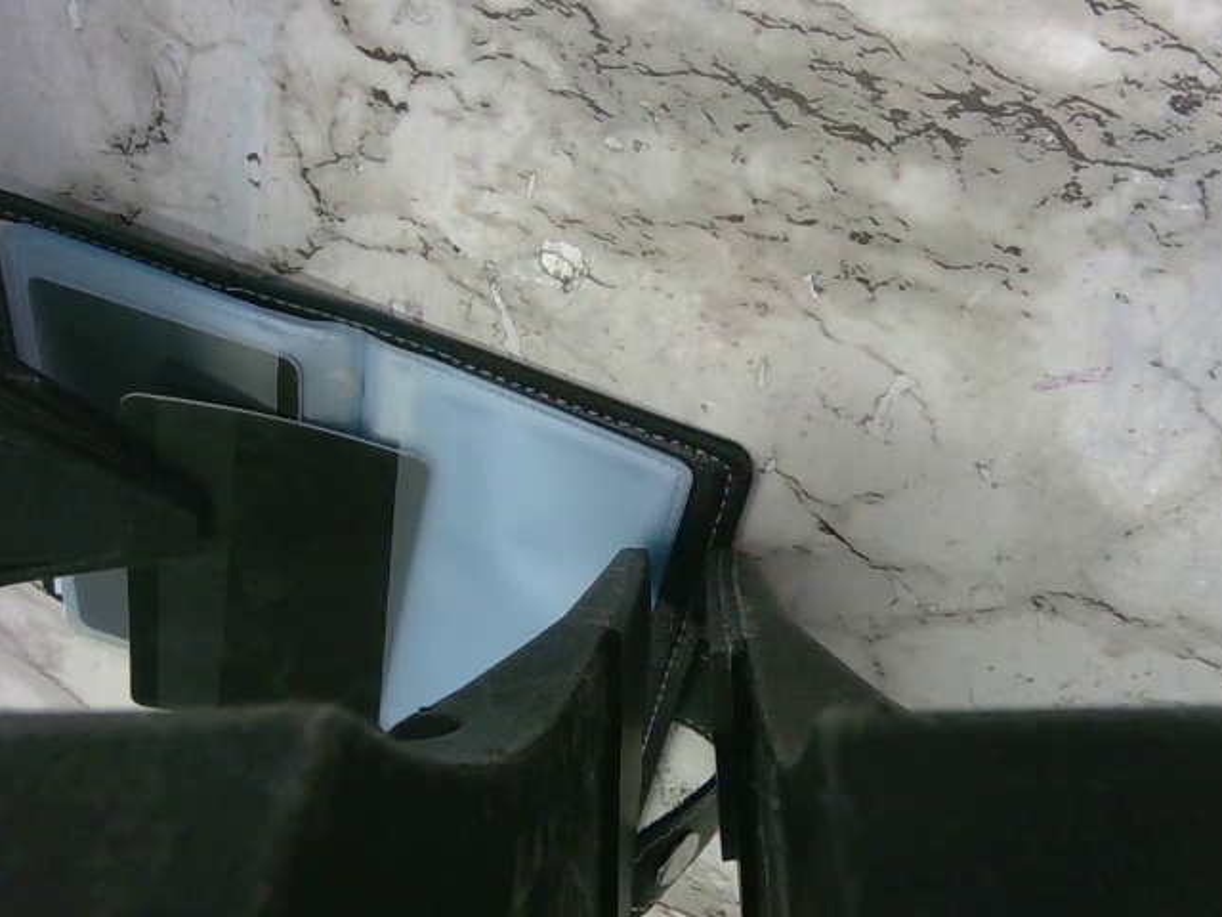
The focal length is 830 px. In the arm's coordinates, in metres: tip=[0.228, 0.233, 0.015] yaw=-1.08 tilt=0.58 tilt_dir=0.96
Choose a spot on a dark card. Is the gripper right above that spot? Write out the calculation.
Dark card: pixel (258, 616)
Where the gripper would land: (684, 565)
Error right in the picture: about -0.090 m
Error up in the picture: about -0.020 m
Picture right, in the arm's axes = (cos(yaw), sin(yaw)) = (cos(-1.08), sin(-1.08)) = (0.471, -0.882)
Picture up, in the arm's axes = (-sin(yaw), cos(yaw)) = (0.882, 0.471)
Move = error right * picture right + error up * picture up = -0.090 * (0.471, -0.882) + (-0.020) * (0.882, 0.471) = (-0.060, 0.070) m
New position = tip + move = (0.228, 0.233) + (-0.060, 0.070) = (0.168, 0.303) m
Distance to move = sqrt((-0.060)^2 + 0.070^2) = 0.092 m
Lined up (within 0.02 m)? 0.092 >= 0.02, so no
